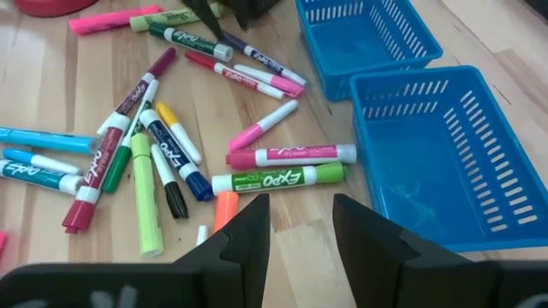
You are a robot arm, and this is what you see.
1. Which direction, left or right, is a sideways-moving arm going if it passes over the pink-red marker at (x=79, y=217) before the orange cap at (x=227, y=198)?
right
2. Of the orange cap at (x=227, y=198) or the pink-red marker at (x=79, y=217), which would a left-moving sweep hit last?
the pink-red marker
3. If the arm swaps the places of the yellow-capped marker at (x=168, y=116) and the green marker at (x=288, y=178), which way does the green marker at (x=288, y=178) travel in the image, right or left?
left
